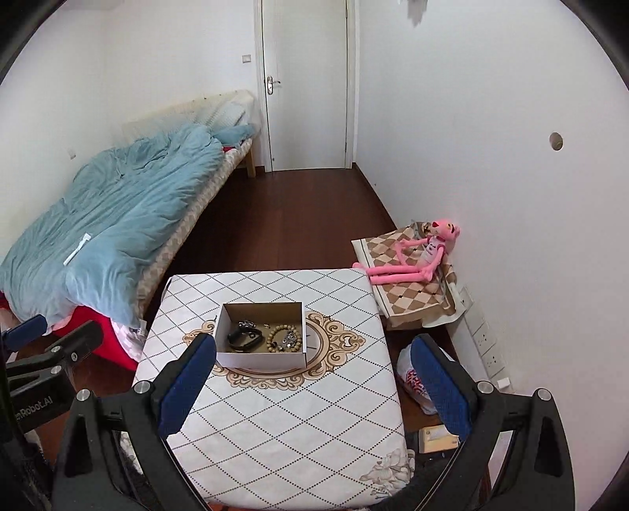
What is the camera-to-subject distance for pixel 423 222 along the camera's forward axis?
1.054 meters

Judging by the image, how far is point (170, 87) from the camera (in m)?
1.628

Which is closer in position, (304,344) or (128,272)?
(304,344)

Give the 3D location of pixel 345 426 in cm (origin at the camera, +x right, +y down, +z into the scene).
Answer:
(5.9, 28.6, 36.4)

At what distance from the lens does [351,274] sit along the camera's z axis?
0.652 m

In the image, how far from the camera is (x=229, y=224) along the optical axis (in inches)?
66.53

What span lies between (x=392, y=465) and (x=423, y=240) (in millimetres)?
850

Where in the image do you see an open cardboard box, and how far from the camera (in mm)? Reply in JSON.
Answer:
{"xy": [231, 319], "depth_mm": 526}

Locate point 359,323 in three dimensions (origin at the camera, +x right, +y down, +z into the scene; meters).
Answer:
(0.107, 0.128, 0.535)

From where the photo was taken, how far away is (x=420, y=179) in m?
1.073

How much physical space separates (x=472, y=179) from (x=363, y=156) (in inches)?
62.47

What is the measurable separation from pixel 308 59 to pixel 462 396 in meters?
2.554

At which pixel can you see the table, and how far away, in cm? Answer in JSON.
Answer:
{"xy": [290, 428], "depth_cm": 36.4}

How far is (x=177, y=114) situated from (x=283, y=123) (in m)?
1.113

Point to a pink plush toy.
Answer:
(417, 259)

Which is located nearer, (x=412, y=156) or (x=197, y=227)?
(x=412, y=156)

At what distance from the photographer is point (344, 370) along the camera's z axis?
453 millimetres

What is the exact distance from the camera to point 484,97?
48.4cm

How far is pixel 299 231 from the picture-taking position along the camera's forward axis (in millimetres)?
1603

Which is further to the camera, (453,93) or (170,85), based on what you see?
(170,85)

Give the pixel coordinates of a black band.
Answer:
[243, 340]

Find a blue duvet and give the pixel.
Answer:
[102, 228]

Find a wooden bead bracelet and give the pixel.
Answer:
(275, 339)
